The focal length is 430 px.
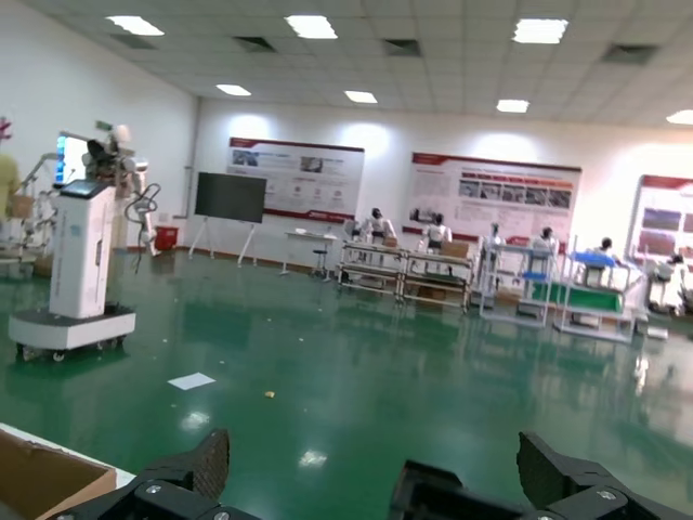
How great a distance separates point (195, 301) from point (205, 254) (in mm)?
3157

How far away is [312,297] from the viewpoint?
221.62 inches

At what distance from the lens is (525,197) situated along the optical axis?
6.569m

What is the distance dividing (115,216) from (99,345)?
924 mm

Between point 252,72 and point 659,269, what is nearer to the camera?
point 659,269

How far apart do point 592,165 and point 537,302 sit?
239.0 centimetres

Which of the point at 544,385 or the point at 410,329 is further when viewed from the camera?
the point at 410,329

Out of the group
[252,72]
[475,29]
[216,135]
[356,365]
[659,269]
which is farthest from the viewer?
[216,135]

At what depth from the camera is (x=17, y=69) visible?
5.012 meters

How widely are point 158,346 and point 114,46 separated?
4.984 metres

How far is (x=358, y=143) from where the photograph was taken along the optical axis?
23.700 ft

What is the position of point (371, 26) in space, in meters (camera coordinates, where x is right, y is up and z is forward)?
(0.251, 2.561, 4.570)

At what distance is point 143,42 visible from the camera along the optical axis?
5818 millimetres

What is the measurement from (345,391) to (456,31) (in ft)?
12.584

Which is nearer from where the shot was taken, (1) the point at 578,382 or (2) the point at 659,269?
(1) the point at 578,382

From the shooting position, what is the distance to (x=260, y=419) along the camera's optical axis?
236.1cm

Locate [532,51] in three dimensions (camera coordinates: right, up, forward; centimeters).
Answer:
(200.0, 230.6, 458.6)

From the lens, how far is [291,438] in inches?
87.13

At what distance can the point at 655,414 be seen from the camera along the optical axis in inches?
125.72

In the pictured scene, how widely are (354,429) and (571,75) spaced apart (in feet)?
16.009

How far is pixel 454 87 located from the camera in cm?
587.4

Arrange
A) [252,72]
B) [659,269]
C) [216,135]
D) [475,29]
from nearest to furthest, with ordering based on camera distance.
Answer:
[475,29], [659,269], [252,72], [216,135]

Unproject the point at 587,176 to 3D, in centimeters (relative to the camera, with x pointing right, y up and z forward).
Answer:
(362.9, 132.1, 640.5)
